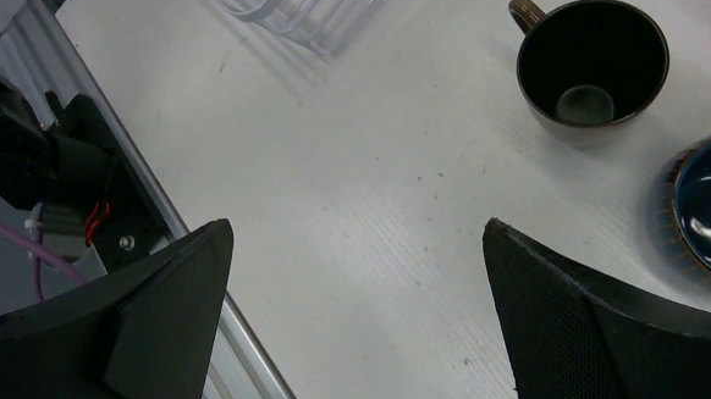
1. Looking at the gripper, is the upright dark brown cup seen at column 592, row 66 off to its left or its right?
right
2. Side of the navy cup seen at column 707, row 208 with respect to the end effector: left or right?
right
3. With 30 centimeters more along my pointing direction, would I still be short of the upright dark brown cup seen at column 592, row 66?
no
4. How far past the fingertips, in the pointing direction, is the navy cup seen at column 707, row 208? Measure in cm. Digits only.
6.9
